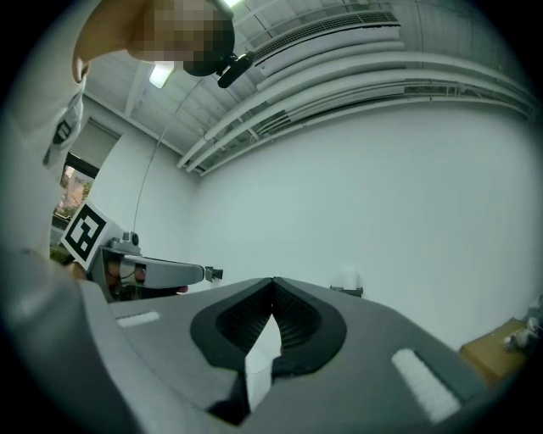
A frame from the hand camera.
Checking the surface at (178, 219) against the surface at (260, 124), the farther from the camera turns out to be the surface at (178, 219).
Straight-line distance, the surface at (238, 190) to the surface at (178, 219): 1.27 metres.
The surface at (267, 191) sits 1.16 metres from the camera.
